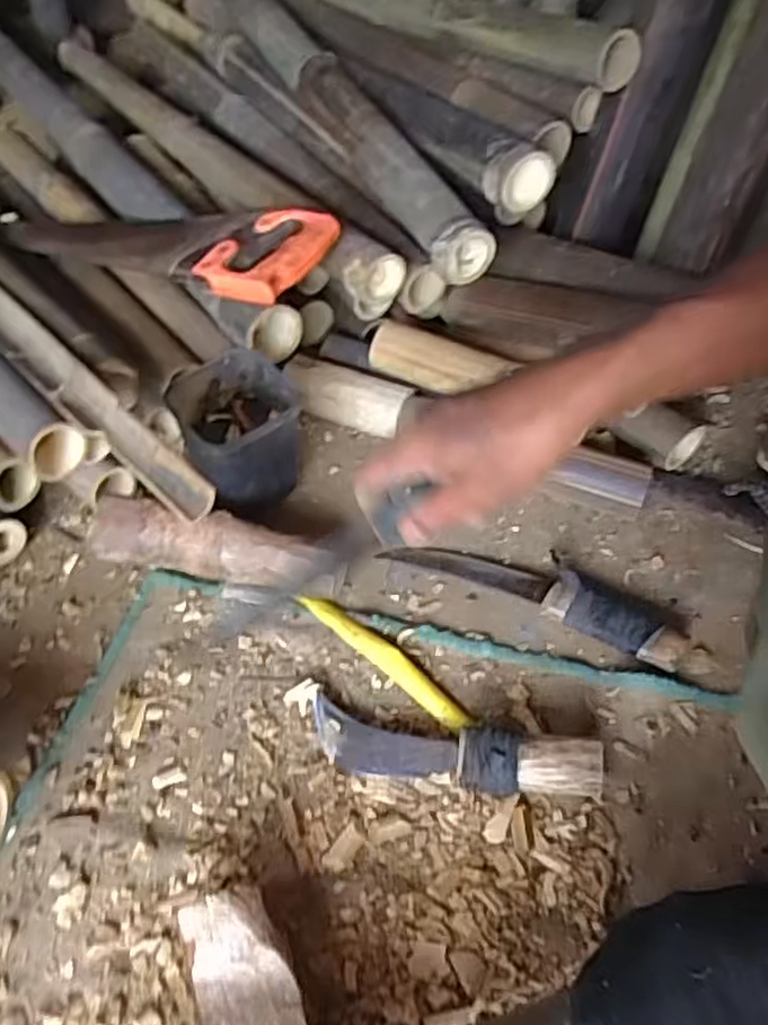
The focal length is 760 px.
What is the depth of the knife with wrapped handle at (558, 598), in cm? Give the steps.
Opposite edges: (395, 550), (681, 666)
Physical span parallel to the image plane ≈ 29.3 cm
Apparent span = √((681 − 395)² + (666 − 550)²) = 309 px
Distance = focal length × physical span / apparent span = 760 × 29.3 / 309 = 72.1 cm
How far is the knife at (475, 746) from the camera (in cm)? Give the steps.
Opposite edges: (315, 728), (605, 781)
Physical span parallel to the image plane ≈ 24.5 cm
Apparent span = √((605 − 315)² + (781 − 728)²) = 295 px
Distance = focal length × physical span / apparent span = 760 × 24.5 / 295 = 63.1 cm
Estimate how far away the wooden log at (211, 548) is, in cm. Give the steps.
Opposite edges: (88, 522), (306, 565)
Physical span parallel to the image plane ≈ 21.9 cm
Apparent span = √((306 − 88)² + (565 − 522)²) = 222 px
Distance = focal length × physical span / apparent span = 760 × 21.9 / 222 = 75.0 cm
